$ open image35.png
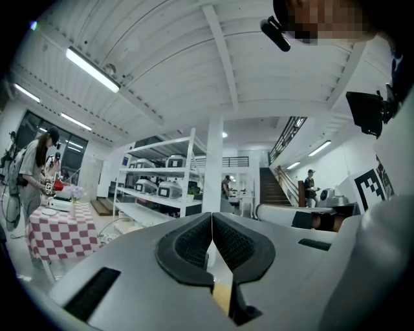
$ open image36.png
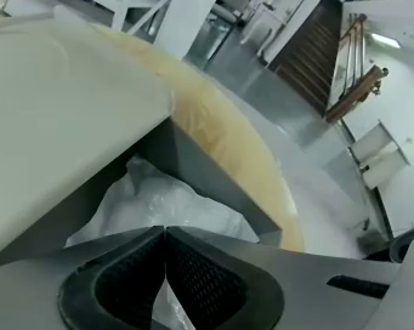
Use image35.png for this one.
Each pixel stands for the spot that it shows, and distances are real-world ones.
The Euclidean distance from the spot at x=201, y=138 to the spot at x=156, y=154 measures 4.07 m.
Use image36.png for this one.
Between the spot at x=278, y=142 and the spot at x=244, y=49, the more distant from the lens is the spot at x=244, y=49.
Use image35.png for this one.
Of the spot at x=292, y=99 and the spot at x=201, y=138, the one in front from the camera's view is the spot at x=292, y=99.
